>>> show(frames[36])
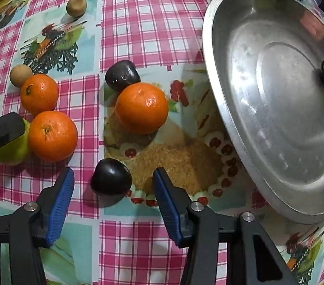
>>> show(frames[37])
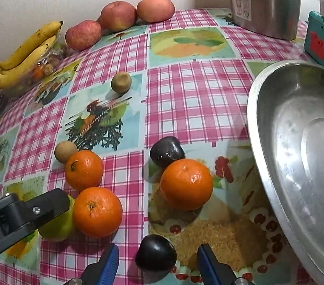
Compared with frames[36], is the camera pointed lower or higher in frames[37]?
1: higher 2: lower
1
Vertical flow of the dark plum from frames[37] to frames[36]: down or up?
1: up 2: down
1
